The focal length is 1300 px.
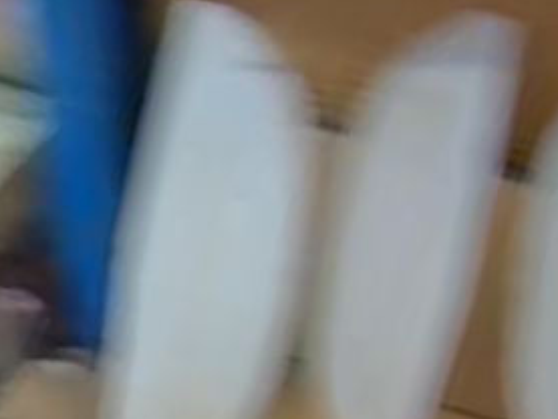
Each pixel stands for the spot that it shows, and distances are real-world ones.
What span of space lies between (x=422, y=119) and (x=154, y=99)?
0.119m

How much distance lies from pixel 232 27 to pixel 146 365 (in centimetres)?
15.4

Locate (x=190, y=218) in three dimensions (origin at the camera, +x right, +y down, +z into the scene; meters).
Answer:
(-0.039, 0.004, 0.576)

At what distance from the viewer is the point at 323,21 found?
2.119 ft

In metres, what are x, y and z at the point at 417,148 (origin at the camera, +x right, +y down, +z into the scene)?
(0.059, -0.026, 0.556)

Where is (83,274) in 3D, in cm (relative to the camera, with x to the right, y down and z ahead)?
(-8.9, 3.0, 59.4)

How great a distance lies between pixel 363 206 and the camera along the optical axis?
572mm

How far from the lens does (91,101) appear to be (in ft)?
1.910

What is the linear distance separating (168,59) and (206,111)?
29 millimetres

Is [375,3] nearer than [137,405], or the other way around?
[137,405]

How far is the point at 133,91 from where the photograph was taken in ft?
1.915

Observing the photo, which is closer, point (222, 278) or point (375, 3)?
point (222, 278)

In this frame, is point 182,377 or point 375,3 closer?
point 182,377

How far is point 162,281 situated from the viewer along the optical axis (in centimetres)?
57.8

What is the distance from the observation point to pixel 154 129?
1.893 feet

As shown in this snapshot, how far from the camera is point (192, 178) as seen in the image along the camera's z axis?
57.6 centimetres

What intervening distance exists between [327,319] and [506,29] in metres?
0.151

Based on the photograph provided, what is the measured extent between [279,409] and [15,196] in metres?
0.192

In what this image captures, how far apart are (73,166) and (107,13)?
2.79 inches

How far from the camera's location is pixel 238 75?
573mm

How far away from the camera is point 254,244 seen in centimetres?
57.8
